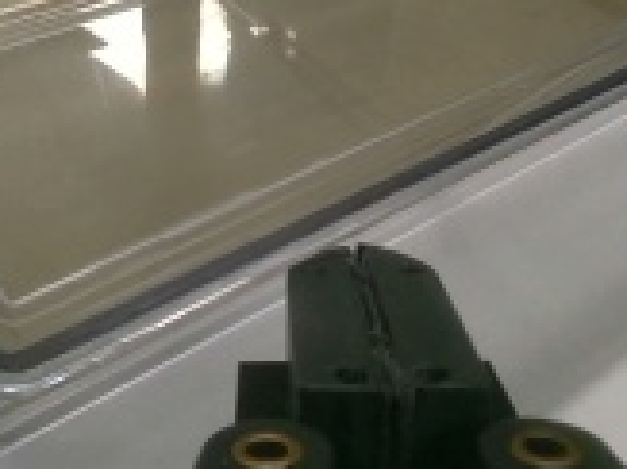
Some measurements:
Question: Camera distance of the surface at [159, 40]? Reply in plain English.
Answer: Seen from the camera, the surface at [159, 40] lies at a depth of 246 millimeters.

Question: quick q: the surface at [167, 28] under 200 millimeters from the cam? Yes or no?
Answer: No

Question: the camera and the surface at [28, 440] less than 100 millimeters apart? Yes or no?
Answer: No

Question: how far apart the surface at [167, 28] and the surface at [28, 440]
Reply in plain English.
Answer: The surface at [28, 440] lies at a distance from the surface at [167, 28] of about 137 millimeters.

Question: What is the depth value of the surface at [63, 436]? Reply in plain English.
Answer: From the lens, the surface at [63, 436] is about 161 millimeters away.

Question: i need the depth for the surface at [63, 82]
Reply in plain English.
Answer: The depth of the surface at [63, 82] is 228 millimeters.

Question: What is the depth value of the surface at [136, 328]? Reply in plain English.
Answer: The surface at [136, 328] lies at roughly 88 millimeters from the camera.

